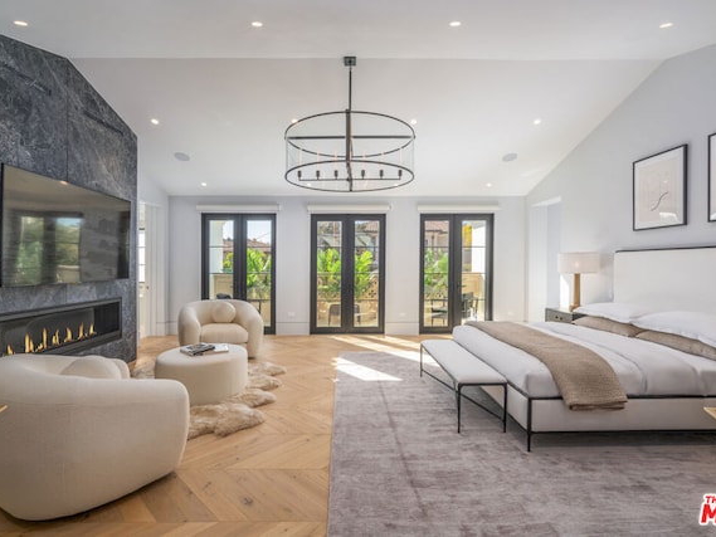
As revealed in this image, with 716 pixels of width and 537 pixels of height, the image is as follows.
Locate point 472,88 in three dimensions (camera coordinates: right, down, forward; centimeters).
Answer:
(125, -197, 396)

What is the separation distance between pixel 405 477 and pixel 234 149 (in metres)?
4.58

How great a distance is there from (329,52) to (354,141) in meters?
1.52

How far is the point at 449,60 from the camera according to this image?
3607mm

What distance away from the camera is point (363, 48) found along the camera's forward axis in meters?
3.06

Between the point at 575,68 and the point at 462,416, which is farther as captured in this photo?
the point at 575,68

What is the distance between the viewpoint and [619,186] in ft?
14.1

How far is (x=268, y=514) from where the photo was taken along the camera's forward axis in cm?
183

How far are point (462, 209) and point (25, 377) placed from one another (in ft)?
19.7

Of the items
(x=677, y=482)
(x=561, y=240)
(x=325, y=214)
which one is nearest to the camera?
(x=677, y=482)

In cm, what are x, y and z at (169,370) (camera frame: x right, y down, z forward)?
(-162, 87, 308)

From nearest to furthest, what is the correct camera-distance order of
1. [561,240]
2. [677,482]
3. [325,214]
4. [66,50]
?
1. [677,482]
2. [66,50]
3. [561,240]
4. [325,214]

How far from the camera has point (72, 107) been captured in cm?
375

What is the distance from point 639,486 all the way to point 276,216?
5787mm

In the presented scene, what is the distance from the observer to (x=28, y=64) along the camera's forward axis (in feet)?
10.7

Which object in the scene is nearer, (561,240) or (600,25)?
(600,25)

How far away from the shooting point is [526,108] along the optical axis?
425 cm

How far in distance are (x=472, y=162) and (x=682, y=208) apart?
2601 mm

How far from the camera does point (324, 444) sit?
99.7 inches

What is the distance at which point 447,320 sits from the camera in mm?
6598

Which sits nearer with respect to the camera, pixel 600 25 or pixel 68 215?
pixel 600 25

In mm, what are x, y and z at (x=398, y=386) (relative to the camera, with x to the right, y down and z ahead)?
(407, 1201, 3665)

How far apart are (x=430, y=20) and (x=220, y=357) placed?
3.21m
